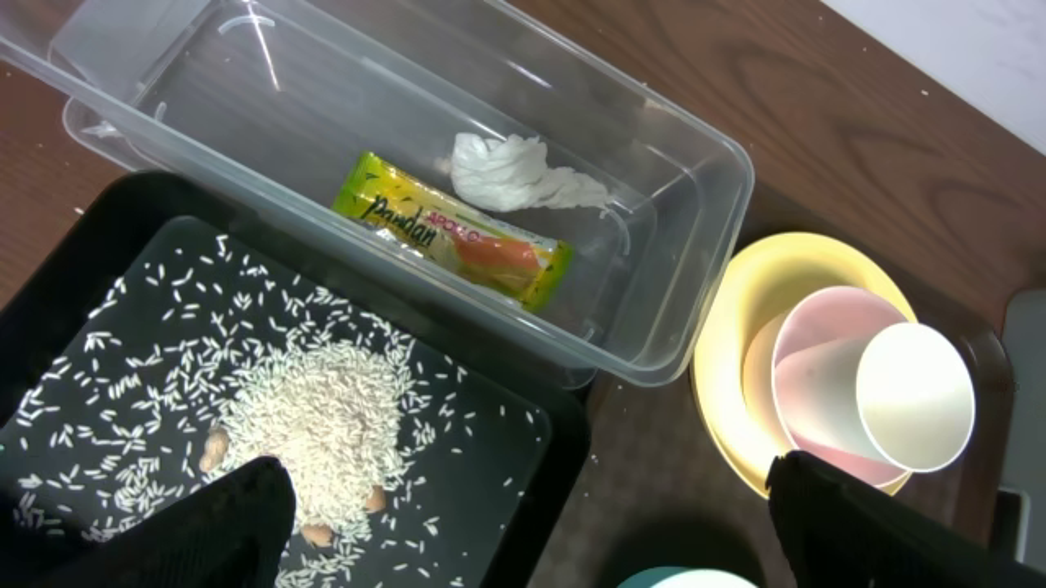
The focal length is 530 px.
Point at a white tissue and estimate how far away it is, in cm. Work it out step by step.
Pixel: (502, 178)
Opposite edges: (451, 171), (588, 177)
Size in the image = sqrt((588 - 451)^2 + (177 - 171)^2) = 137 px
Actual size ≈ 8.3 cm
Distance = focal length * actual size / size in the image = 530 * 8.3 / 137 = 32.1 cm
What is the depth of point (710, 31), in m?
0.406
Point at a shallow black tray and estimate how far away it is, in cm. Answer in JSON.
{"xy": [147, 198], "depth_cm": 27.3}
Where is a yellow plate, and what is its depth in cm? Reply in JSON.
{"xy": [790, 263], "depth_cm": 36.7}
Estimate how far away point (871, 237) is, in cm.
40.4
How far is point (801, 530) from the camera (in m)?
0.086
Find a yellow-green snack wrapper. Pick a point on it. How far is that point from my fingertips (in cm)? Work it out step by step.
Where the fingertips would meet: pixel (522, 482), depth ≈ 9.5 cm
Yellow-green snack wrapper: pixel (510, 260), depth ≈ 31.0 cm
Ahead = object depth - fingertip depth = 31.0 - 9.5 = 21.5 cm
Right of the fingertips ≈ -0.9 cm
Down from the fingertips ≈ -5.4 cm
Straight-line distance = sqrt(ahead^2 + right^2 + down^2) = sqrt(21.5^2 + (-0.9)^2 + (-5.4)^2) = 22.2 cm
